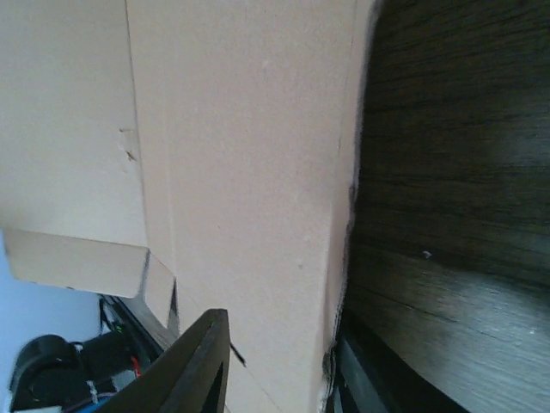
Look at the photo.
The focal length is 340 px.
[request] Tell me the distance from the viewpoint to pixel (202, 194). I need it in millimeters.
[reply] 219 millimeters.
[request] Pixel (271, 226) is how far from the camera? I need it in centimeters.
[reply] 16.8 centimeters.
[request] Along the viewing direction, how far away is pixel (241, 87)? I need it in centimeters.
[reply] 16.2 centimeters.
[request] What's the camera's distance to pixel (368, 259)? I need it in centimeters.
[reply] 13.1 centimeters.
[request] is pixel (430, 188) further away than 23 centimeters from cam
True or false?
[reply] False.
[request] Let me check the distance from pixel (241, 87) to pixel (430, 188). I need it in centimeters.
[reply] 10.1 centimeters.
